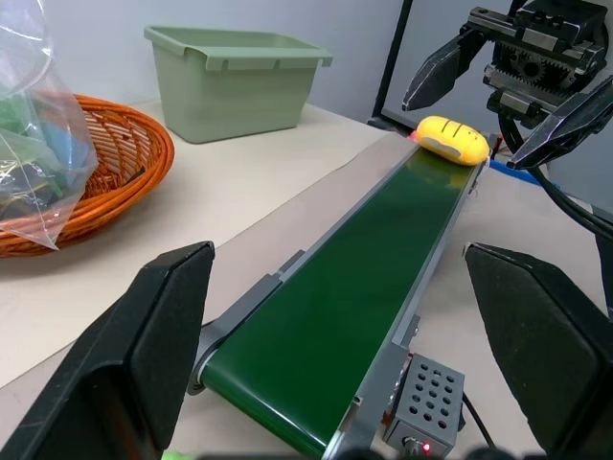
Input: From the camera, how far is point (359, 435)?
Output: About 17.6cm from the camera.
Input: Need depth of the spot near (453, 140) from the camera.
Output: That's 48.4cm.
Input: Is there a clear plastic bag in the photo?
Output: Yes, there is a clear plastic bag on the left.
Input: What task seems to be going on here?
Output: Robot grippers handling items on a conveyor.
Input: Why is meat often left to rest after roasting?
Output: Resting lets the juices settle back through the meat, so less runs out when it's cut.
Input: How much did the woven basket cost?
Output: The photo can't show what the basket cost, so I can't tell.
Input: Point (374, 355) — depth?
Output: 21.8cm.
